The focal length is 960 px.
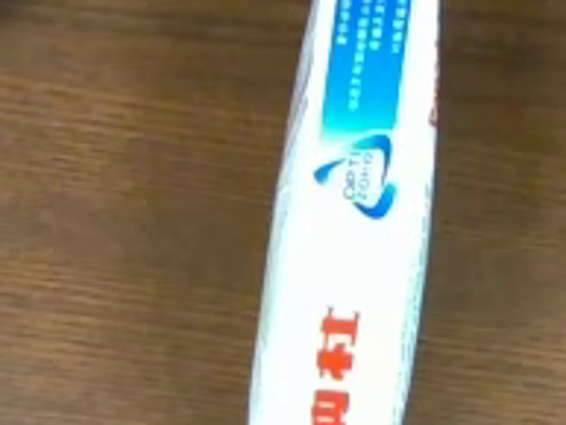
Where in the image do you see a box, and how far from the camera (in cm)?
[344,268], 18.7 cm

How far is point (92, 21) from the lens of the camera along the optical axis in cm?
24.2

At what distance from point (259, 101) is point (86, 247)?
0.180 ft

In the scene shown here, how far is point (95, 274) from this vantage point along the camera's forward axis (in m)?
0.24

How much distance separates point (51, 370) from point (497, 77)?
0.13 m

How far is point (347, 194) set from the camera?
18.7 cm

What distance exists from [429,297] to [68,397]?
9.0cm

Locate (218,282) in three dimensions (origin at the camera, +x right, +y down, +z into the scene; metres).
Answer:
(-0.015, 0.017, 0.237)

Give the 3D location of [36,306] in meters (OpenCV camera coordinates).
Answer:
(-0.058, 0.023, 0.239)

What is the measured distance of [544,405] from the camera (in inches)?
9.09

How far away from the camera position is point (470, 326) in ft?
0.77

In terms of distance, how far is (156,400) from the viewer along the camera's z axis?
0.24 metres

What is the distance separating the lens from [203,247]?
238 mm

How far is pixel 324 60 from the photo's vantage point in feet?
0.61

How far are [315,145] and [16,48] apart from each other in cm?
9.4
